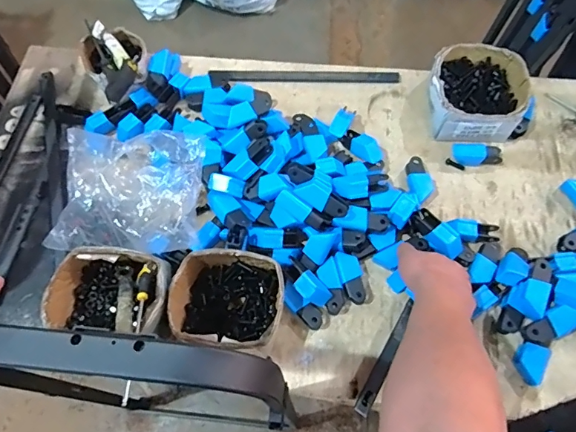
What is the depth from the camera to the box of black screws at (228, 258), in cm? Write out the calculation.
Opposite edges: (167, 298), (283, 298)
Physical span across the view ≈ 17.2 cm
Apparent span = 283 - 167 = 116 px
Focal length ≈ 420 px
Distance = focal length × physical span / apparent span = 420 × 17.2 / 116 = 62.3 cm
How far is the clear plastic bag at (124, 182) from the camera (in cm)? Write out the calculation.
Opposite edges: (44, 246), (201, 138)
Physical span across the view ≈ 30.7 cm
Apparent span = √((201 - 44)² + (246 - 138)²) = 191 px
Distance = focal length × physical span / apparent span = 420 × 30.7 / 191 = 67.5 cm
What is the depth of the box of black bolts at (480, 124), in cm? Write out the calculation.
Opposite edges: (428, 93), (531, 93)
Physical span across the view ≈ 19.3 cm
Apparent span = 531 - 428 = 103 px
Distance = focal length × physical span / apparent span = 420 × 19.3 / 103 = 78.7 cm
